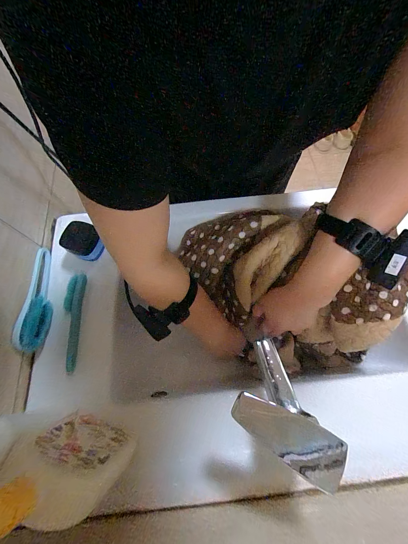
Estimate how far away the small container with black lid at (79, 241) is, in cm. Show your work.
Opposite edges: (64, 229), (103, 251)
Real span across the view ≈ 8.9 cm
Span in pixels = √((103 − 64)² + (251 − 229)²) = 45 px
Focal length ≈ 230 px
Depth = focal length × real span / span in pixels = 230 × 8.9 / 45 = 45.5 cm
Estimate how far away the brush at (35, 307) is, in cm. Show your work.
Opposite edges: (49, 251), (18, 351)
Real span across the view ≈ 18.7 cm
Span in pixels = √((49 − 18)² + (351 − 251)²) = 105 px
Depth = focal length × real span / span in pixels = 230 × 18.7 / 105 = 41.0 cm
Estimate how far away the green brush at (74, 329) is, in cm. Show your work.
Opposite edges: (80, 273), (67, 374)
Real span across the view ≈ 18.1 cm
Span in pixels = √((80 − 67)² + (374 − 273)²) = 102 px
Depth = focal length × real span / span in pixels = 230 × 18.1 / 102 = 40.8 cm
